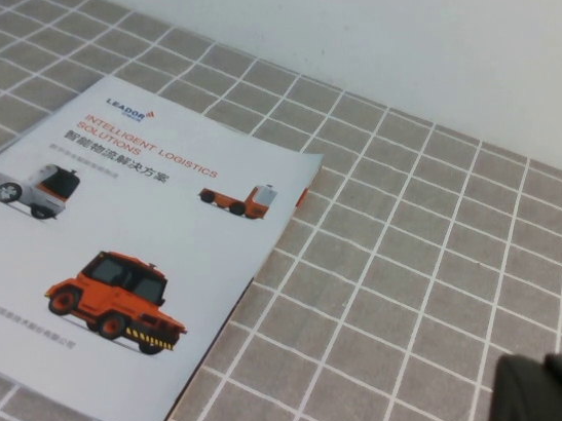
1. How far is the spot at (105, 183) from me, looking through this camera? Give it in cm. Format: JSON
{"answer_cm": 47.7}
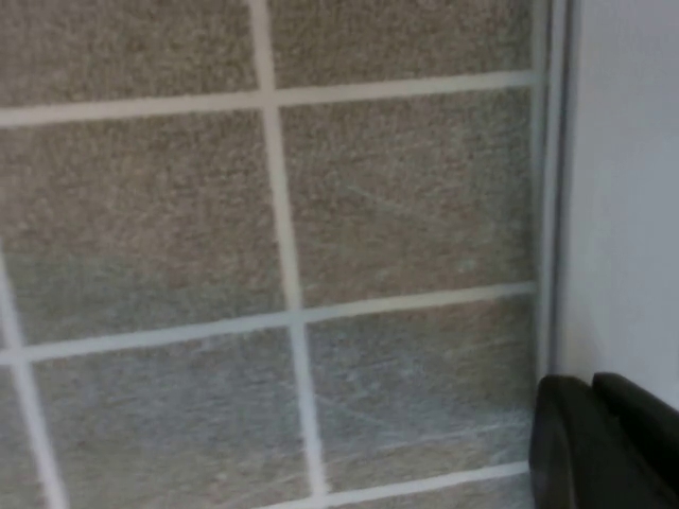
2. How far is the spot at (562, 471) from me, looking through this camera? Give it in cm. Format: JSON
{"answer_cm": 9.6}
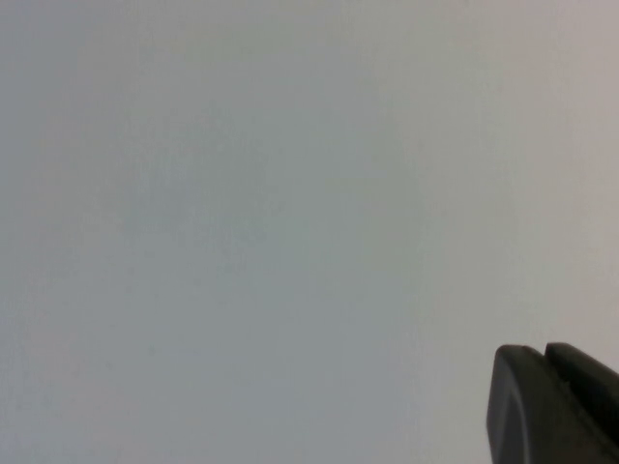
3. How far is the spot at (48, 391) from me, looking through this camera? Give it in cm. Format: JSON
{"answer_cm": 31.6}
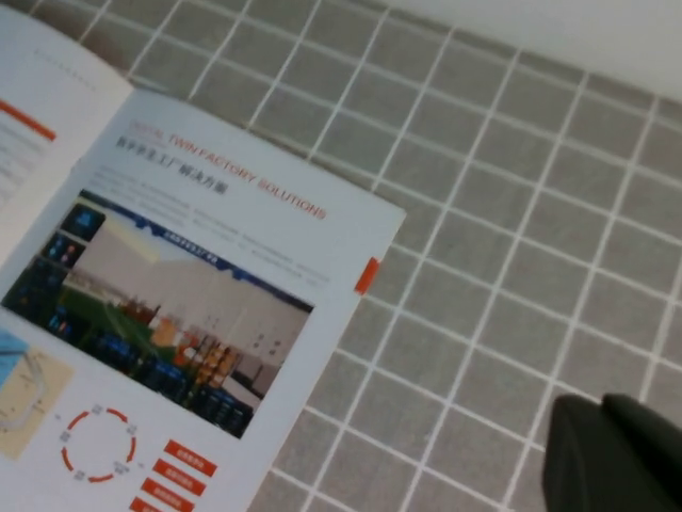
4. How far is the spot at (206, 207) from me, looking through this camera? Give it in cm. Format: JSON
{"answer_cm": 42.3}
